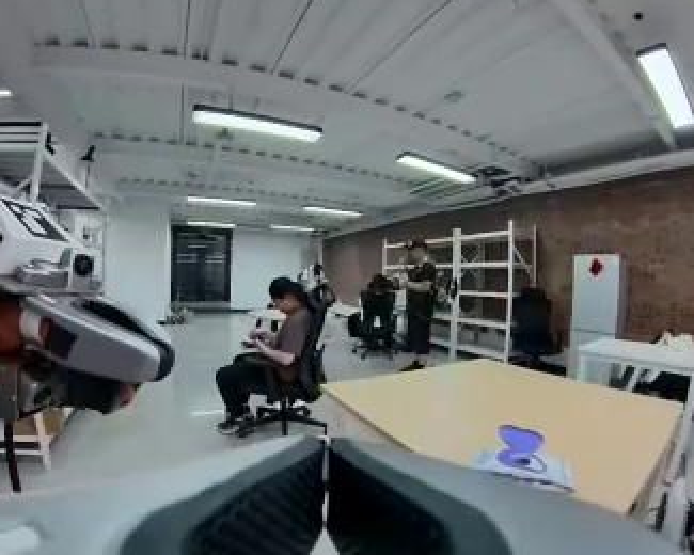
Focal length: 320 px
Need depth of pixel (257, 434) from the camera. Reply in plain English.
7 feet.
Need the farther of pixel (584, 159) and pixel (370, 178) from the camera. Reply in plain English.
It would be pixel (370, 178).
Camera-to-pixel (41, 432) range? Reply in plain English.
Approximately 4 feet.
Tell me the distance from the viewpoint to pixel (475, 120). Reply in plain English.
11 feet.
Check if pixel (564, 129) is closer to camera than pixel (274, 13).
No
